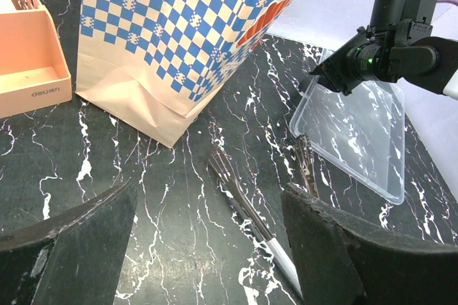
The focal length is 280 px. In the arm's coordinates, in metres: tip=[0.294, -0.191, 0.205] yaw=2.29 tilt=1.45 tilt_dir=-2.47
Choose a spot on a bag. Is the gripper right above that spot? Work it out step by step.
Bag: pixel (164, 48)
Spot straight below the gripper: (144, 262)
Gap right in the picture ≈ -0.028 m, after correcting for the viewing angle (in raw pixels, the point is right of the landing spot)
Gap up in the picture ≈ 0.185 m
Picture right, in the arm's axes = (cos(yaw), sin(yaw)) = (cos(2.29), sin(2.29)) = (-0.659, 0.752)
Picture up, in the arm's axes = (-sin(yaw), cos(yaw)) = (-0.752, -0.659)
Move = gap right × picture right + gap up × picture up = -0.028 × (-0.659, 0.752) + 0.185 × (-0.752, -0.659) = (-0.121, -0.143) m
New position = tip + move = (0.294, -0.191) + (-0.121, -0.143) = (0.173, -0.334) m
Length of the move = √((-0.121)² + (-0.143)²) = 0.187 m
Lined up (within 0.02 m)? 0.187 ≥ 0.02, so no
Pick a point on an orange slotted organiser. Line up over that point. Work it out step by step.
Orange slotted organiser: pixel (4, 47)
Spot straight below the gripper: (144, 262)
Gap right in the picture ≈ -0.200 m
Gap up in the picture ≈ 0.212 m
Picture right, in the arm's axes = (cos(yaw), sin(yaw)) = (cos(2.29), sin(2.29)) = (-0.659, 0.752)
Picture up, in the arm's axes = (-sin(yaw), cos(yaw)) = (-0.752, -0.659)
Move = gap right × picture right + gap up × picture up = -0.200 × (-0.659, 0.752) + 0.212 × (-0.752, -0.659) = (-0.028, -0.290) m
New position = tip + move = (0.294, -0.191) + (-0.028, -0.290) = (0.266, -0.481) m
Length of the move = √((-0.028)² + (-0.290)²) = 0.291 m
Lined up to begin with (within 0.02 m)? 0.291 ≥ 0.02, so no
